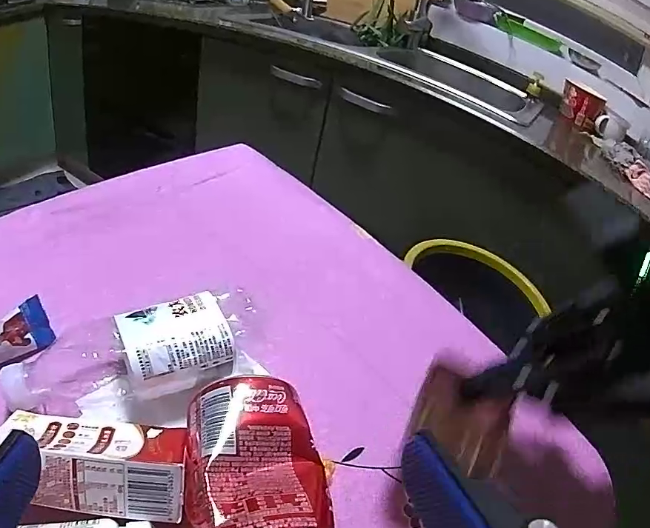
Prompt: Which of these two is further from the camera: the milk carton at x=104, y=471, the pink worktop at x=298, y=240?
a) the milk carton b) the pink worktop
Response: b) the pink worktop

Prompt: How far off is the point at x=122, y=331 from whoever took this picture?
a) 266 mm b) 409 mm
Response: a) 266 mm

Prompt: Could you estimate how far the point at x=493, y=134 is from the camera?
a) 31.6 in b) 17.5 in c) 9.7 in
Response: a) 31.6 in

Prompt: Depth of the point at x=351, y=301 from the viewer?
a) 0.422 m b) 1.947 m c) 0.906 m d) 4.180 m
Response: a) 0.422 m

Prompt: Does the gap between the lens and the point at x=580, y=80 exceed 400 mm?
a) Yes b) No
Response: a) Yes

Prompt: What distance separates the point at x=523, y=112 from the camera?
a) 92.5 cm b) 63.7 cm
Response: a) 92.5 cm

